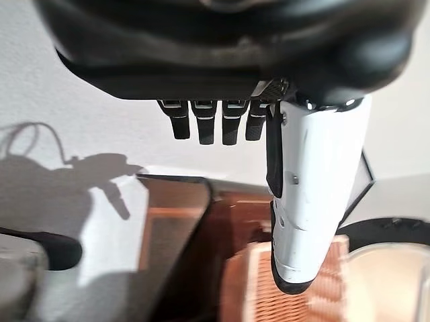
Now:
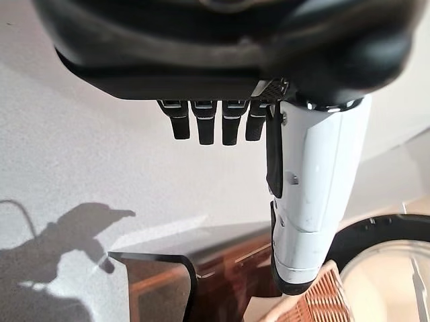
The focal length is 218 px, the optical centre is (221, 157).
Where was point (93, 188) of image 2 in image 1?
[136, 114]
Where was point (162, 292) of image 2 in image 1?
[173, 222]
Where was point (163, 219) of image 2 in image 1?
[189, 162]
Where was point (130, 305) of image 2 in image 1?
[144, 223]
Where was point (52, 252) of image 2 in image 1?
[92, 157]
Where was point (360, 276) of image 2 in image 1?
[363, 265]
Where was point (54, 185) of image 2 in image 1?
[104, 101]
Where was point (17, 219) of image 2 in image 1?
[70, 120]
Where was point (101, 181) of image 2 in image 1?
[144, 110]
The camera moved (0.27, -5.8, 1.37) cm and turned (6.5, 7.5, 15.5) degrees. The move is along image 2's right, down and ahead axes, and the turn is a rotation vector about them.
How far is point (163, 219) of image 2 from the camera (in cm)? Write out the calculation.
Match in image 1: (189, 162)
Lens distortion: small
Without the rotation = (189, 162) rotated by (-6.5, -7.5, -15.5) degrees = (165, 200)
Shift in y = 200 - 219 = -19 px
Pixels from centre = 200 - 157 = 43 px
Depth = (focal length · move down - pixels from centre · move ahead) / shift = (218 · (-5.8) - 43 · 1.37) / (-19) = (-1264.4 - 58.91) / (-19) = -1323.31 / (-19) = 69.6 cm
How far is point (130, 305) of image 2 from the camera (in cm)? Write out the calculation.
Match in image 1: (144, 223)
Lens distortion: small
Without the rotation = (144, 223) rotated by (-6.5, -7.5, -15.5) degrees = (132, 280)
Shift in y = 280 - 305 = -25 px
Pixels from centre = 280 - 157 = 123 px
Depth = (focal length · move down - pixels from centre · move ahead) / shift = (218 · (-5.8) - 123 · 1.37) / (-25) = (-1264.4 - 168.51) / (-25) = -1432.91 / (-25) = 57.3 cm
